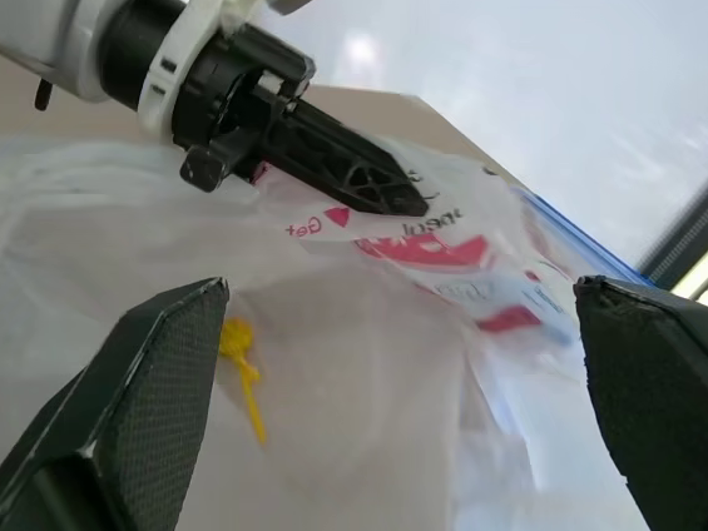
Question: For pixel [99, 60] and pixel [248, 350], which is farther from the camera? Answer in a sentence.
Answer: Seen from the camera, of pixel [99, 60] and pixel [248, 350] the further one is pixel [248, 350].

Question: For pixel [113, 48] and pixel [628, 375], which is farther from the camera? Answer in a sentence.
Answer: Seen from the camera, of pixel [113, 48] and pixel [628, 375] the further one is pixel [113, 48].

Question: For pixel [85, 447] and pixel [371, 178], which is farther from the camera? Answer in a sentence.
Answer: Seen from the camera, of pixel [85, 447] and pixel [371, 178] the further one is pixel [371, 178].

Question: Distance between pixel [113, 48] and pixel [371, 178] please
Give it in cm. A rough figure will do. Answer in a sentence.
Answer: Pixel [113, 48] and pixel [371, 178] sit about 11 cm from each other.

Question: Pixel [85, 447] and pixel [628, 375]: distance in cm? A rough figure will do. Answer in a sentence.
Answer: The distance from pixel [85, 447] to pixel [628, 375] is 8 cm.

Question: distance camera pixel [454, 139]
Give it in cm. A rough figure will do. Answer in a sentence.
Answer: Along the camera's viewing axis, pixel [454, 139] is 78 cm out.

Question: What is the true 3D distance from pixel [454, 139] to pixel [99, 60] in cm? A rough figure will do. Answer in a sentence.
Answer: Measured in 3D, the distance from pixel [454, 139] to pixel [99, 60] is 67 cm.

